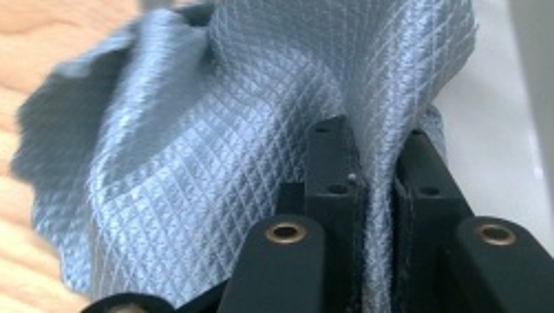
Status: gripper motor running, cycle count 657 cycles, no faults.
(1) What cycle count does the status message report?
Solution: The status message reports 657 cycles.
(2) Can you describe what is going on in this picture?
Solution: A piece of textured fabric is pinched between the two dark jaws of a gripper. The rest of the fabric hangs in folds over a surface with a wood-grain look. A pale, smooth surface can be seen along the right side.
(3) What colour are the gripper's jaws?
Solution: The gripper's jaws are black.
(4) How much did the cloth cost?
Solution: I can't tell from a photo.
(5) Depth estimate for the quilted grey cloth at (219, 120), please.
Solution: Looks like 10 cm.
